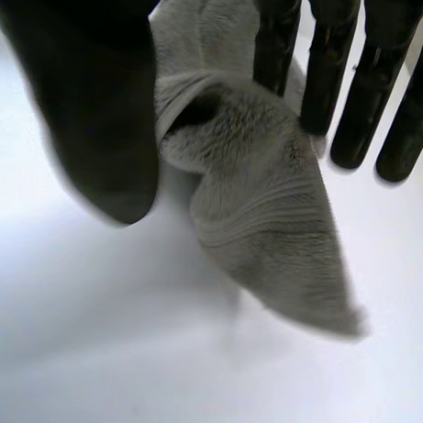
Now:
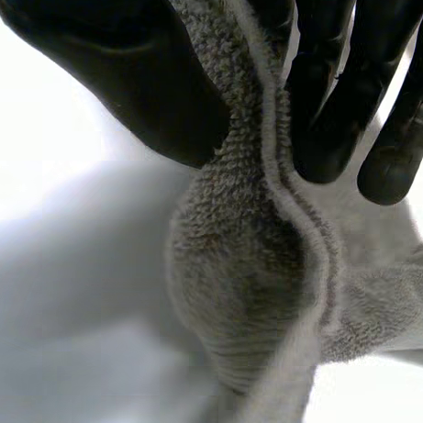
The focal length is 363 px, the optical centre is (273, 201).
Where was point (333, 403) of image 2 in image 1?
[340, 380]
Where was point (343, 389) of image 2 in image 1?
[348, 375]
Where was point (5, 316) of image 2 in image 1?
[200, 282]
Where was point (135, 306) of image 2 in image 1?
[249, 292]
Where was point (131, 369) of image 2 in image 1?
[244, 323]
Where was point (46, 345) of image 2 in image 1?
[212, 300]
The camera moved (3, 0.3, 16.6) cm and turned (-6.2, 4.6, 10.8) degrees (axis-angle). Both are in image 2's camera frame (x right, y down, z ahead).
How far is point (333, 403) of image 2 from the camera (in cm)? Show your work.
Match in image 1: (340, 380)
Lens distortion: small
With the camera's turn undone = (340, 380) rotated by (6.2, -4.6, -10.8) degrees = (335, 320)
Disparity in y = 320 − 403 = -83 px
Pixels from centre = 320 − 201 = 119 px
Depth = (focal length × move down − pixels from centre × move ahead) / disparity = (363 × 0.3 − 119 × 16.6) / (-83) = (108.9 − 1975.4) / (-83) = -1866.5 / (-83) = 22.5 cm
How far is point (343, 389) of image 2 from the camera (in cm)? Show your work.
Match in image 1: (348, 375)
Lens distortion: small
With the camera's turn undone = (348, 375) rotated by (6.2, -4.6, -10.8) degrees = (341, 314)
Disparity in y = 314 − 389 = -75 px
Pixels from centre = 314 − 201 = 113 px
Depth = (focal length × move down − pixels from centre × move ahead) / disparity = (363 × 0.3 − 113 × 16.6) / (-75) = (108.9 − 1875.8) / (-75) = -1766.9 / (-75) = 23.6 cm
